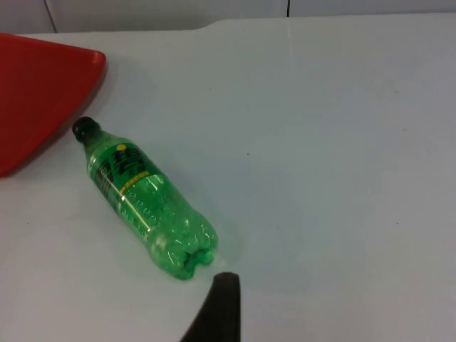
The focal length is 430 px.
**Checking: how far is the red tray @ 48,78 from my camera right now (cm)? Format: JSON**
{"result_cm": 63.3}

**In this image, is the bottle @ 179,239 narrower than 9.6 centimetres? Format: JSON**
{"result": true}

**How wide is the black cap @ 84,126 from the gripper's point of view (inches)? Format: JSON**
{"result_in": 1.1}

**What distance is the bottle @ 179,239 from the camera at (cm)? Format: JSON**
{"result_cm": 40.8}

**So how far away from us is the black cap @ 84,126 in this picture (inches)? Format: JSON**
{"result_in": 20.4}

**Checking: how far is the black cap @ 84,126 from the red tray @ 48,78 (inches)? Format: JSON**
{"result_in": 6.6}

